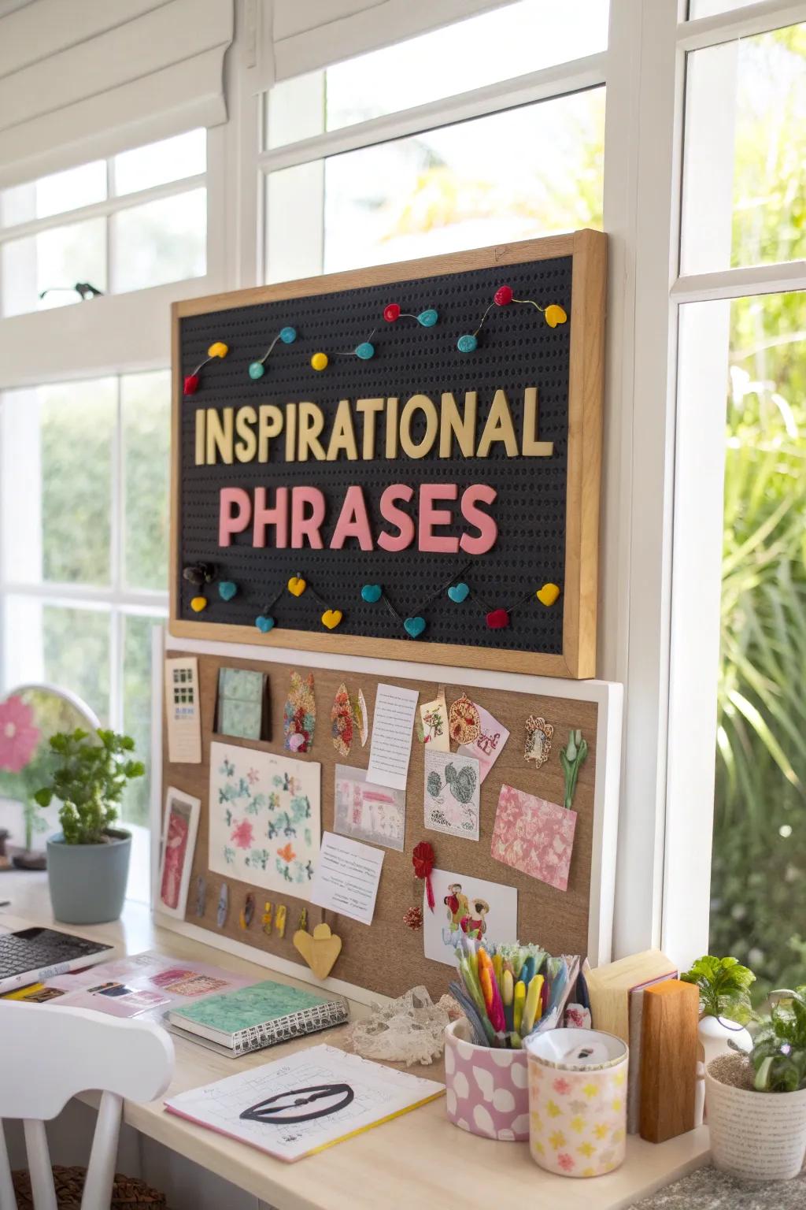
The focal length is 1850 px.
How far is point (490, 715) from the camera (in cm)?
189.5
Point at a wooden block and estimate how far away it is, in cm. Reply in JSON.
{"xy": [668, 1059], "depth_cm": 170.6}
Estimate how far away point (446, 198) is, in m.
2.196
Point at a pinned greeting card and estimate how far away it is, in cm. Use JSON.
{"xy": [264, 818], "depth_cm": 215.7}
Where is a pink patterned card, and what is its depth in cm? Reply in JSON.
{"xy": [534, 836], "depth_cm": 185.9}
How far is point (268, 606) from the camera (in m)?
2.149
